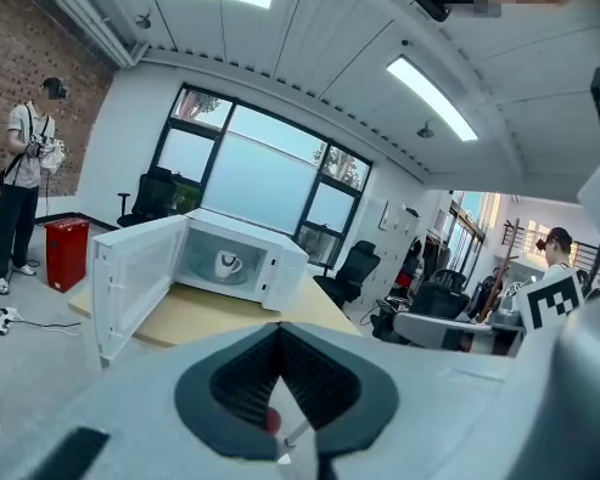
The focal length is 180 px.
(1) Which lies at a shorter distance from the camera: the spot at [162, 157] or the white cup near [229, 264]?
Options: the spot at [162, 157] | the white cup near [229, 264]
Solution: the white cup near [229, 264]
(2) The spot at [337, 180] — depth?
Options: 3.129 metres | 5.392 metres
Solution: 3.129 metres
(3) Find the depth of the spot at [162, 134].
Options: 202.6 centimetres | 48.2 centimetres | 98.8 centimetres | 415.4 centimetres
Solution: 202.6 centimetres
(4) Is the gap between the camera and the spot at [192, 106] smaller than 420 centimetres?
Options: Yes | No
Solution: Yes
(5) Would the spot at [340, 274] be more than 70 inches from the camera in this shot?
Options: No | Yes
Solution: Yes
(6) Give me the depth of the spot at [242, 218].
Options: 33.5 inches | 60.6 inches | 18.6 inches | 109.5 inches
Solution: 109.5 inches
